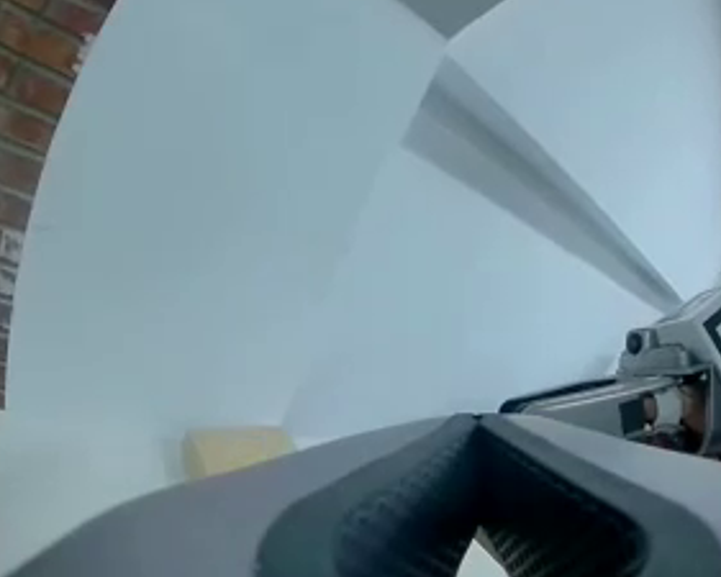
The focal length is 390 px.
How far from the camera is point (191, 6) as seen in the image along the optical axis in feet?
1.172

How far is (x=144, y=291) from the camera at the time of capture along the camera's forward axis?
47.4 centimetres

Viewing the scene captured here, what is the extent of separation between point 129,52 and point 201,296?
29.5 centimetres

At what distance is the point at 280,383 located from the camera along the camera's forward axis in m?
0.644

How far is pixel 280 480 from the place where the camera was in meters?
0.081

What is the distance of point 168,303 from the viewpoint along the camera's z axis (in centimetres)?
49.7

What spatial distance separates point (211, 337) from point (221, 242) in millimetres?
139

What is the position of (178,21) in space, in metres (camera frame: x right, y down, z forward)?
(-0.211, -0.271, 0.360)

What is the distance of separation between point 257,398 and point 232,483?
58.7 cm

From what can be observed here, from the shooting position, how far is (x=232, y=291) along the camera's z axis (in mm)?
532

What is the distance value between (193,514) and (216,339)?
0.513 metres

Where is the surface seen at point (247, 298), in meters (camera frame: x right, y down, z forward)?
(-0.154, 0.015, 0.548)

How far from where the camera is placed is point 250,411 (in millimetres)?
637

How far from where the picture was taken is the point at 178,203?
1.479 ft

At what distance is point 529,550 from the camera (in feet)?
0.271

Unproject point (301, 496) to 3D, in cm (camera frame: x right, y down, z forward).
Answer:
(-1.3, 4.0, 7.5)
